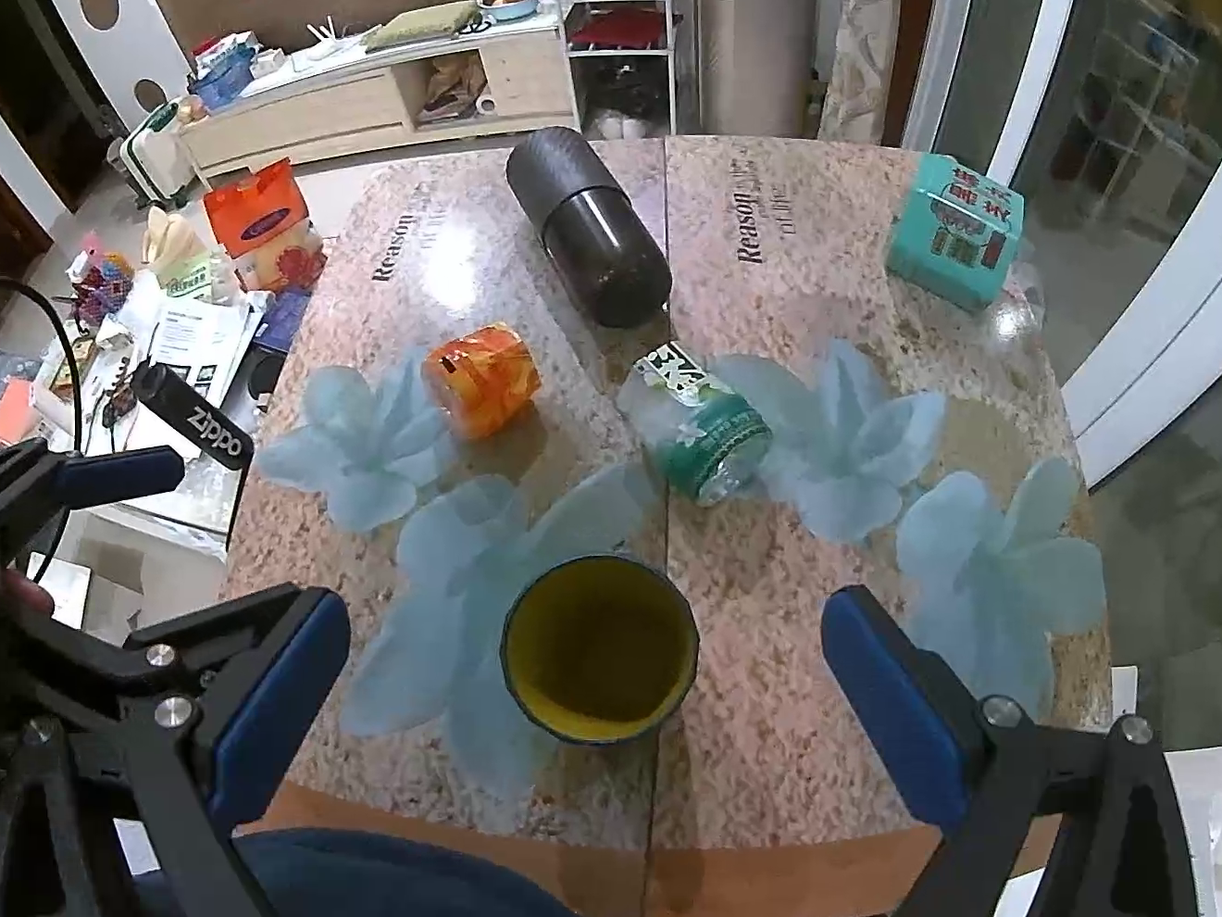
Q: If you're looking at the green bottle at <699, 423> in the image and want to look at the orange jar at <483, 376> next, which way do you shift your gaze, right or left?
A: Left
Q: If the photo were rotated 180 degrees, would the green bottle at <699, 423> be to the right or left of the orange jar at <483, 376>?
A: Left
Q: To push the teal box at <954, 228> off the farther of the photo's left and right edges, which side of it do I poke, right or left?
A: Right
